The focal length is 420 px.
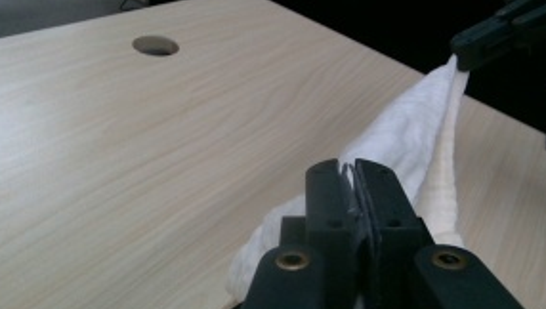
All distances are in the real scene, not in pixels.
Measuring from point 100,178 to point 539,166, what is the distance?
43.6 cm

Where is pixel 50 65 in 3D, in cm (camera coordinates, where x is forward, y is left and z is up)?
(41.2, 20.9, 8.4)

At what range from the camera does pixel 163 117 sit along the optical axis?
0.383 m

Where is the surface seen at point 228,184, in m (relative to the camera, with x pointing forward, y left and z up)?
(0.332, 0.035, -0.024)

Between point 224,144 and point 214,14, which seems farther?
point 214,14

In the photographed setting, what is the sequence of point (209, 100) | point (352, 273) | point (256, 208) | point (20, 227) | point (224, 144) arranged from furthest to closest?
point (209, 100) → point (224, 144) → point (256, 208) → point (20, 227) → point (352, 273)

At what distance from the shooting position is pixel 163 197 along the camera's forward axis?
1.014 ft

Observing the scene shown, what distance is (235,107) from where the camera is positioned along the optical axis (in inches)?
16.32

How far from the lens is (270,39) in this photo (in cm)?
55.2

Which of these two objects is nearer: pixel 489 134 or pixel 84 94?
pixel 84 94

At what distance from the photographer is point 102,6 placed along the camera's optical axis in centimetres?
195.6

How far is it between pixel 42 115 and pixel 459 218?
1.181 ft

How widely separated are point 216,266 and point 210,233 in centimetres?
2.7

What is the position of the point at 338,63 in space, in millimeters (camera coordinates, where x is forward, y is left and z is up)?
(533, -85, 117)

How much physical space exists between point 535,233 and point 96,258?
353 mm

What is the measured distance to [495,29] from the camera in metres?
0.283

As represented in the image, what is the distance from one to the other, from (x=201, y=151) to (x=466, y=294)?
310 millimetres

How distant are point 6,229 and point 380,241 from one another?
268mm

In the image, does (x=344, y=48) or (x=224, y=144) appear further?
(x=344, y=48)

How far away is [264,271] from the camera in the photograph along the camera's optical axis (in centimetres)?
6.9

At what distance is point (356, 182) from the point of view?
0.345ft

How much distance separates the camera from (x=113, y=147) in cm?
34.1

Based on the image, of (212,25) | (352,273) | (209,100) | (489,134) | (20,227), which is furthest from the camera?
(212,25)
